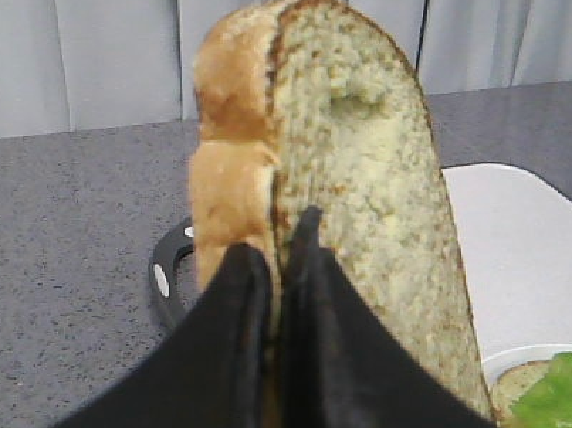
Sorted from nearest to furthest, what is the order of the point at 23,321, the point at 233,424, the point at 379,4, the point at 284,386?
the point at 233,424 → the point at 284,386 → the point at 23,321 → the point at 379,4

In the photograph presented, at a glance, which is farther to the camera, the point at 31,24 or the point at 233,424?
the point at 31,24

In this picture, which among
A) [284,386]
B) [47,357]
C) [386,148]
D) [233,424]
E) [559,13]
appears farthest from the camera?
[559,13]

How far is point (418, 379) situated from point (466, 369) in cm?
11.7

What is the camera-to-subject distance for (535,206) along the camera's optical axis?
1.958 ft

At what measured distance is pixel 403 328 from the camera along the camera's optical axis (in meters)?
0.167

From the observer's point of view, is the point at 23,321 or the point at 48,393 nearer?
the point at 48,393

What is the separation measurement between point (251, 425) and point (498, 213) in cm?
54.0

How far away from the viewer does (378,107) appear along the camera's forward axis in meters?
0.171

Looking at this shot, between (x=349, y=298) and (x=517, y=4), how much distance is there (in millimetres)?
809

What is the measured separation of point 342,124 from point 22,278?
40.2 centimetres

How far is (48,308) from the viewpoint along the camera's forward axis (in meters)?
0.476

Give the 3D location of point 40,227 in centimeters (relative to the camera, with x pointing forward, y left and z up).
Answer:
(56.0, 19.5, -1.0)

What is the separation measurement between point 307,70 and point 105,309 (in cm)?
36.7

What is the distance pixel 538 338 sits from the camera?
1.490 feet

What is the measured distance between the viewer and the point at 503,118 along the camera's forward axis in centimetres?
77.8

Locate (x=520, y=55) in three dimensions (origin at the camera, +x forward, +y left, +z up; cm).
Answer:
(85.0, -29.1, 19.6)

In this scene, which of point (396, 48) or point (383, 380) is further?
point (396, 48)

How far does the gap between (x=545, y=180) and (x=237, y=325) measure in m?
0.614

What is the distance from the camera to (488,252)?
535mm

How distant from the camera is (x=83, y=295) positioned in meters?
0.487

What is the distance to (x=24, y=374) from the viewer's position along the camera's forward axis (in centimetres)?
42.5

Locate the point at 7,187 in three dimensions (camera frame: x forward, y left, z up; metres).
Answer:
(0.611, 0.243, 0.023)
